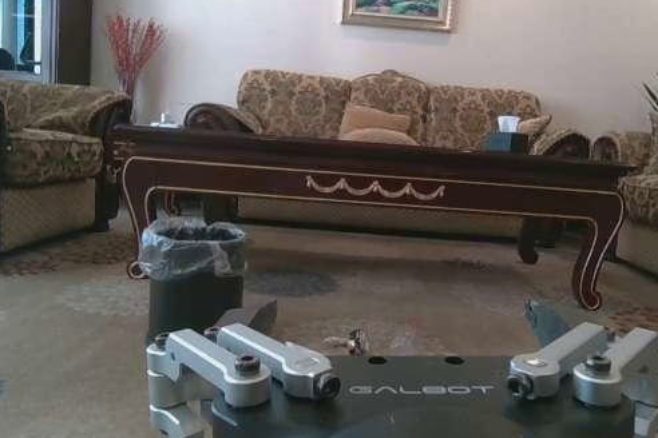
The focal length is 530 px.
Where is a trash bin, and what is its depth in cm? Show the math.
Pixel: (191, 259)
Edges: (150, 281), (242, 281)
Size in the image = 242 - 150 = 92 px
Real size ≈ 20.7 cm
Distance from the camera = focal length · real size / size in the image = 530 · 20.7 / 92 = 119.2 cm
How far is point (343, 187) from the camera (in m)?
1.75
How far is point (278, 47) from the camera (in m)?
3.83
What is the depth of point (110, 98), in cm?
237.5
